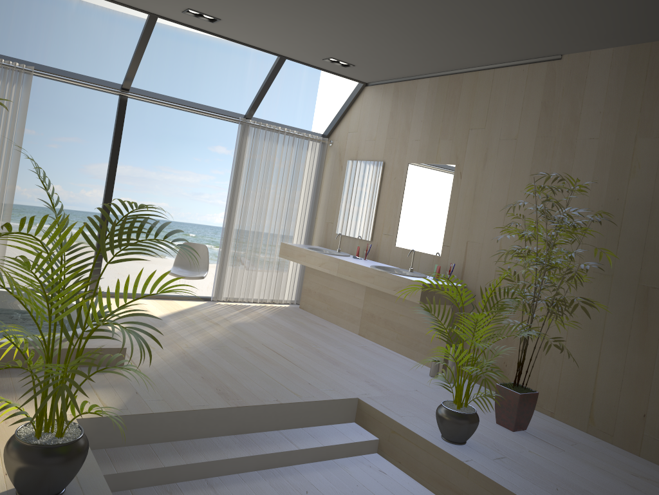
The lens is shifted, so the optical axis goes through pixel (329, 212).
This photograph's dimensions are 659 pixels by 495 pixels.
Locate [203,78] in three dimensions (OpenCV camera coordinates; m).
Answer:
(-3.58, -3.82, 16.22)

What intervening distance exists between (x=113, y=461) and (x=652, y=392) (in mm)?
3265

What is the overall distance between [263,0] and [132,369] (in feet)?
10.1

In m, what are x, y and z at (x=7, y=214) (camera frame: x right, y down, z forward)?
(-2.93, 0.02, 5.19)

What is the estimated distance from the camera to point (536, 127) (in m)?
4.64

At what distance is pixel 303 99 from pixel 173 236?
5551mm

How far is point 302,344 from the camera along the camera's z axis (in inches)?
204

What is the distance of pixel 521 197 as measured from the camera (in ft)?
15.3

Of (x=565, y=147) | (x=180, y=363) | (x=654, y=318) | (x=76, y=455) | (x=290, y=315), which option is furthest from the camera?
(x=290, y=315)

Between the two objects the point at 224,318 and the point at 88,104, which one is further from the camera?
the point at 88,104

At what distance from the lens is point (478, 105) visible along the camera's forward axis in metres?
5.18

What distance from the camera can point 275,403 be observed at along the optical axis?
3590 millimetres

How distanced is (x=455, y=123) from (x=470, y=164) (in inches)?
18.2

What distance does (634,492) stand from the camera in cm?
311

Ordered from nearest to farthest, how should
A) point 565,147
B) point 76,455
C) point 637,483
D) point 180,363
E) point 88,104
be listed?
point 76,455 → point 637,483 → point 180,363 → point 565,147 → point 88,104

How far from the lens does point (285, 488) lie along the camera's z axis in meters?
3.07

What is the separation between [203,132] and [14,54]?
500cm

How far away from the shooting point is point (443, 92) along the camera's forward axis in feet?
18.2

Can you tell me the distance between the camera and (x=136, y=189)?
51.7 feet

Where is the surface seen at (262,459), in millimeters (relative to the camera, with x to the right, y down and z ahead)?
(-378, 1395, 3237)

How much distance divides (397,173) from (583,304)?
242cm

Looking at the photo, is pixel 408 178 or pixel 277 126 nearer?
pixel 408 178

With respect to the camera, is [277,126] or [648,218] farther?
[277,126]
